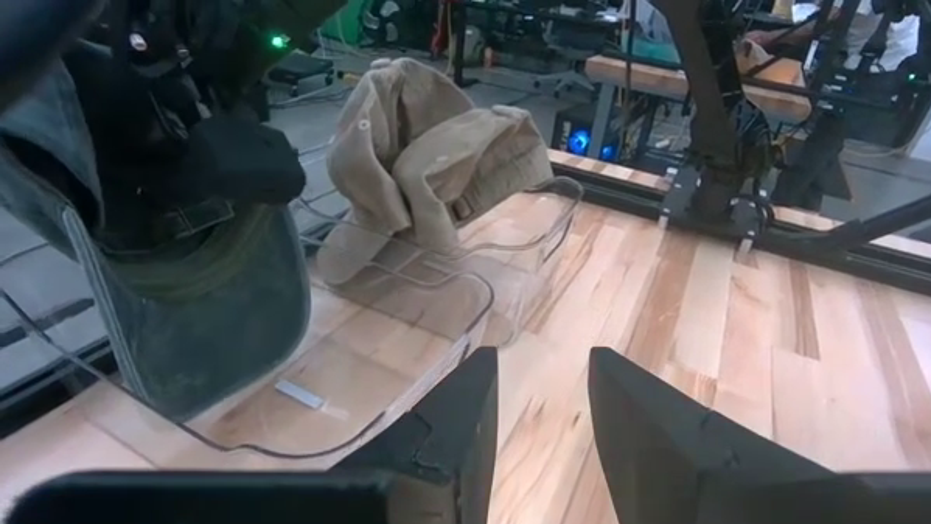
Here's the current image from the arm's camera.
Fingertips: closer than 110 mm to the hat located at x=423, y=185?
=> no
